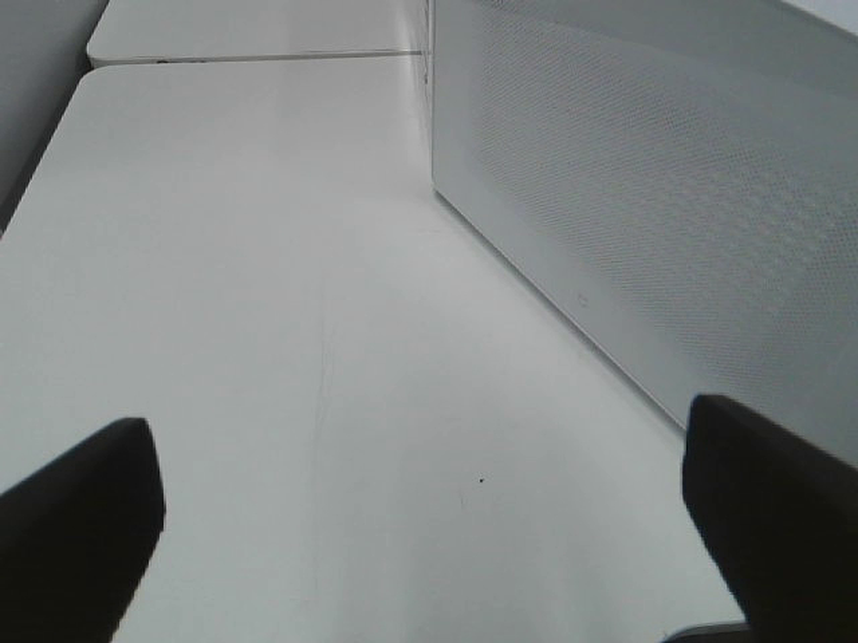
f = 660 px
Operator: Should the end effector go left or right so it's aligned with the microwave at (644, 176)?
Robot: Right
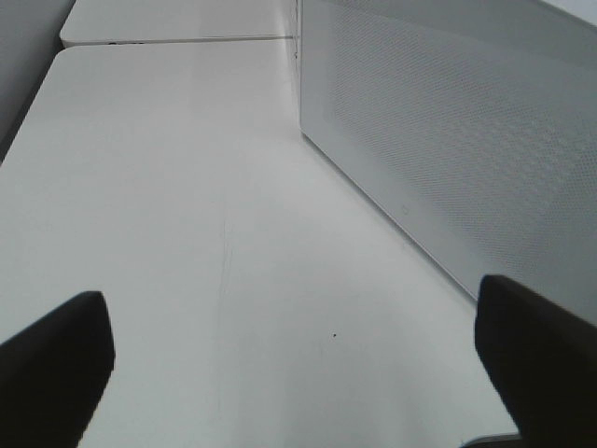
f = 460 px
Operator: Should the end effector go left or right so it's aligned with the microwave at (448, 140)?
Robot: Right
